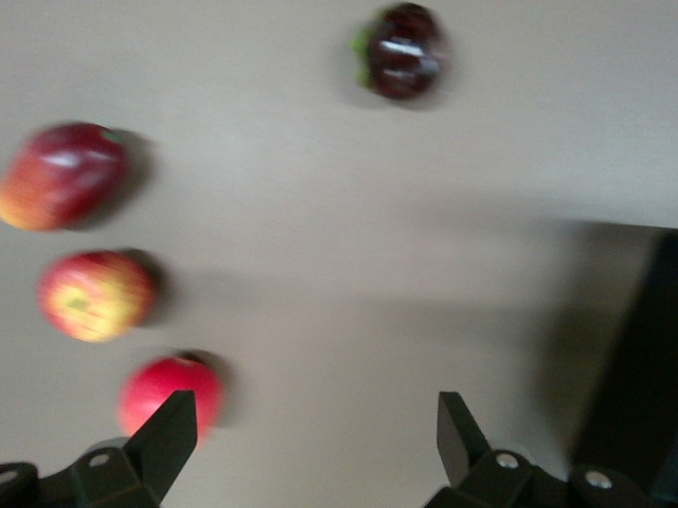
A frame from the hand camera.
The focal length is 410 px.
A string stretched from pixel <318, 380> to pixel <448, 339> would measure 12.1cm.
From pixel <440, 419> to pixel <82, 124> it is 32.6cm.
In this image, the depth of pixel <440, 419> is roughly 14.8cm.
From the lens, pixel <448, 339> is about 34.9cm away.
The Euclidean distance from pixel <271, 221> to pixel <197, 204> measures 6.6cm.
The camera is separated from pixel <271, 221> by 34.6cm.
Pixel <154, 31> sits 32.7cm from the camera.
